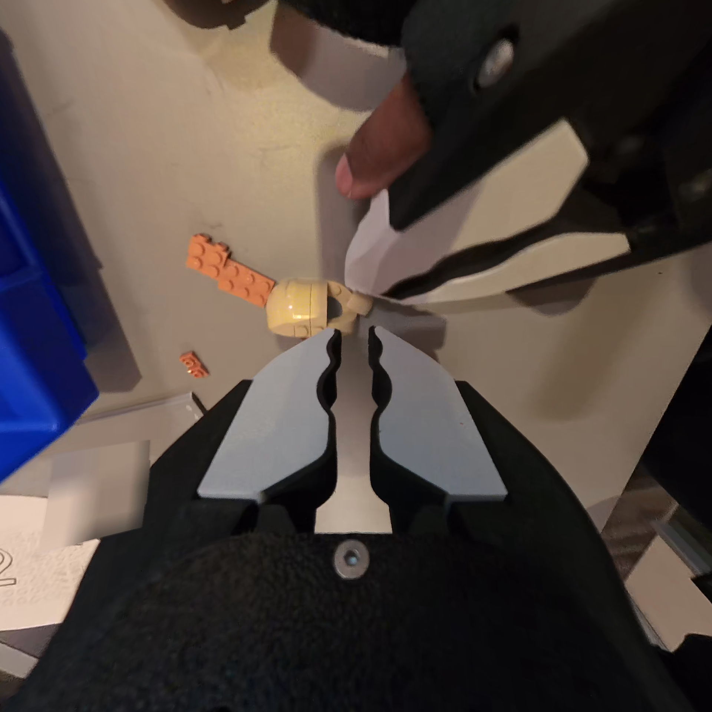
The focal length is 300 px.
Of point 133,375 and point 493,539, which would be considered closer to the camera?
point 493,539

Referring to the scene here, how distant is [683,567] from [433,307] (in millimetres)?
2900

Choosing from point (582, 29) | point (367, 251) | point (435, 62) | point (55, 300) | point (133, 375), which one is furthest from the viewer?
point (133, 375)

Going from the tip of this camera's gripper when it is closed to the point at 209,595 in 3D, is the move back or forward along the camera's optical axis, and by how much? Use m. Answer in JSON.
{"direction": "back", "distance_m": 0.098}

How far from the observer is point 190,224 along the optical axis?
0.451ft

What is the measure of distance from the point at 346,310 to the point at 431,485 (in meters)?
0.113

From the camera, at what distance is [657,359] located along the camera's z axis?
0.196 m

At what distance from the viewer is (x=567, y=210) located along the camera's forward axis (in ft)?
0.271

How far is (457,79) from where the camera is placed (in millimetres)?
58

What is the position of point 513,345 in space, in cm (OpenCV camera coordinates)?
(9.7, -0.6, 18.4)

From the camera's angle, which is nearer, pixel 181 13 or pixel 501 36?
pixel 501 36

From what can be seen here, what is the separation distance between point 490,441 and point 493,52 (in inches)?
3.03

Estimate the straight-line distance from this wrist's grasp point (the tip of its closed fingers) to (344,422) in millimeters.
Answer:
88

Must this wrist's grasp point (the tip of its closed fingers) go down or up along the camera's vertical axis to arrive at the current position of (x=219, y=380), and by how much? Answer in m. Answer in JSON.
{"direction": "down", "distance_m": 0.026}

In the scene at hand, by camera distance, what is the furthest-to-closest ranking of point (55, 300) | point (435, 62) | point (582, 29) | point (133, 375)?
point (133, 375), point (55, 300), point (435, 62), point (582, 29)

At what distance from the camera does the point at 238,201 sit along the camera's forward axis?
0.134m

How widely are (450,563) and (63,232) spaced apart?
0.636 ft

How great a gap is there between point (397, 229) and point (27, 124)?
15.2cm

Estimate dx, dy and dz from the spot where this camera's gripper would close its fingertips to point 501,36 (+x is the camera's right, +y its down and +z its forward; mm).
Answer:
(25, -41, -94)

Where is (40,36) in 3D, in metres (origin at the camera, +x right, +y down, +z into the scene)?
(-0.109, -0.111, 0.103)

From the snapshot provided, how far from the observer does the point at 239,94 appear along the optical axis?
0.377 feet

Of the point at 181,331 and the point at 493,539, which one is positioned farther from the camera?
the point at 181,331

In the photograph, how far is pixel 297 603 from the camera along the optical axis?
4.4 centimetres

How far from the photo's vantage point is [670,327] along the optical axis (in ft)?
0.602

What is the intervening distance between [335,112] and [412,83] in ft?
0.217

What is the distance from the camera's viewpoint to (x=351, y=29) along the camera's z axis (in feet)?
0.214

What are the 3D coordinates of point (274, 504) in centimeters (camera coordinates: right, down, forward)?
(-1.7, 3.1, 6.3)
